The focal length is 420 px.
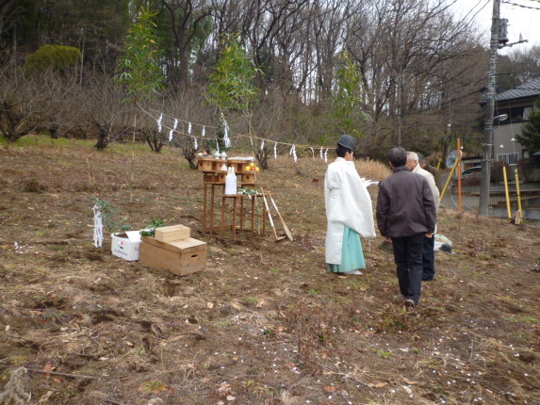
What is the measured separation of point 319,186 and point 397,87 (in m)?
16.1

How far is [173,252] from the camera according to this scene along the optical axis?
470cm

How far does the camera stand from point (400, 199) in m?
4.38

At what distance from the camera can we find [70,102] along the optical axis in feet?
51.4

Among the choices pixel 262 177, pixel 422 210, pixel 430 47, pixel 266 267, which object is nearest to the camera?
pixel 422 210

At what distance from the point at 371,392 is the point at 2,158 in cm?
1145

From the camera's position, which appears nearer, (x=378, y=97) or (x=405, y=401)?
(x=405, y=401)

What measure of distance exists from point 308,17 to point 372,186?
1886cm

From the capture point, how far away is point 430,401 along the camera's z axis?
2805 mm

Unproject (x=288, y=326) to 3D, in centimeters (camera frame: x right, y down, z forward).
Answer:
(17, 113, 381)

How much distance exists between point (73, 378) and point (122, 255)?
2.44m

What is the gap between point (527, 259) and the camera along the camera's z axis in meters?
7.61

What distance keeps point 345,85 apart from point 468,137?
89.9 feet

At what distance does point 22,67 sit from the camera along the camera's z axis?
16.6 m

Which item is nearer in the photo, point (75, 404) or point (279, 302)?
point (75, 404)

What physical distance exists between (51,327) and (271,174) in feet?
44.6

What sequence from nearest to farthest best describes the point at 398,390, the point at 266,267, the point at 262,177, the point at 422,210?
the point at 398,390, the point at 422,210, the point at 266,267, the point at 262,177

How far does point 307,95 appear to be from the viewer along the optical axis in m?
33.3

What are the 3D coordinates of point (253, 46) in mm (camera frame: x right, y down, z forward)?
(-1152, -11210, 30268)

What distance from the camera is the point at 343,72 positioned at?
14.9 m

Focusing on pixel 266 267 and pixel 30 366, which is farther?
pixel 266 267

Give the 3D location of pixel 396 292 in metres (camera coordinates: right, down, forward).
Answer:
(1.52, 1.08, 5.02)

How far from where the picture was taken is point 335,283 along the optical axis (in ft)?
17.2
